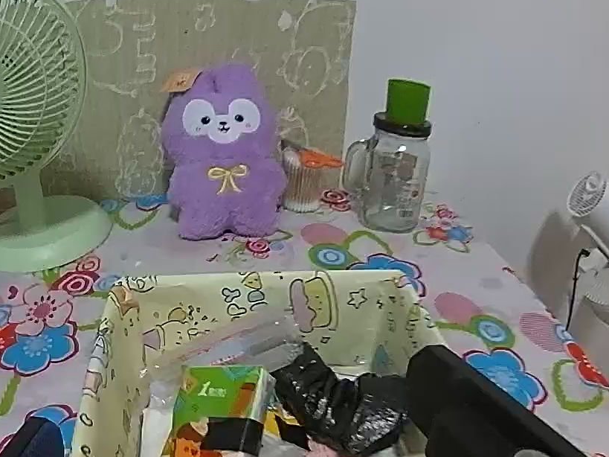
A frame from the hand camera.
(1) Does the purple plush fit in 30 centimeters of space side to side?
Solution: yes
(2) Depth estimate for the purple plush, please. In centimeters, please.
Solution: In camera coordinates, the purple plush has a depth of 49.8 centimeters.
